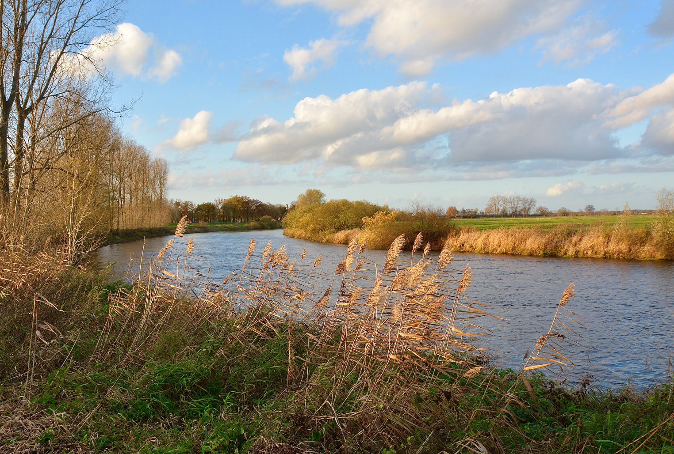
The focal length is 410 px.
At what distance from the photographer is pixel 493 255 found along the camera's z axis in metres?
23.9

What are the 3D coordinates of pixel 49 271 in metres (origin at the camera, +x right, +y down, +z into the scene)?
(-5.16, 0.80, 7.32)

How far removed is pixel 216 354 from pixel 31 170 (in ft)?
29.0

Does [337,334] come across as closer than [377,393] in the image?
No

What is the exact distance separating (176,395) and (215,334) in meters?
1.42

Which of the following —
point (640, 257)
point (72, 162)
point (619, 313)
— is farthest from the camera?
point (640, 257)

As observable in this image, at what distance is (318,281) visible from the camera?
502 inches

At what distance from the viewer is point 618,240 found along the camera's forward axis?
2142 centimetres

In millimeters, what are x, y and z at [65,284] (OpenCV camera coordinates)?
(-4634, 987, 6959)

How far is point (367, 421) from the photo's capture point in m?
2.99

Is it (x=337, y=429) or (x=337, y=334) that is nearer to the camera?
(x=337, y=429)

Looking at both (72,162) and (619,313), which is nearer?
(619,313)

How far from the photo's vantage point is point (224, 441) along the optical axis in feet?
9.37

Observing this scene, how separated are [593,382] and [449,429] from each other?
3.92 m

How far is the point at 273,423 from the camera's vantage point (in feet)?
9.82

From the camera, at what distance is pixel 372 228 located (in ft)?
100

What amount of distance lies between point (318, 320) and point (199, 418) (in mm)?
1854

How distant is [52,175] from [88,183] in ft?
5.56

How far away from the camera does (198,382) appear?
13.3 ft

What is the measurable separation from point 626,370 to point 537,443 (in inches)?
179

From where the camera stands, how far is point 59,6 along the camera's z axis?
13595mm

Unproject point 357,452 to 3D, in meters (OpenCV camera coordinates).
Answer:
(0.14, 1.55, 2.80)

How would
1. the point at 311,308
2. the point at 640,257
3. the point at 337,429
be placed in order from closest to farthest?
the point at 337,429 < the point at 311,308 < the point at 640,257
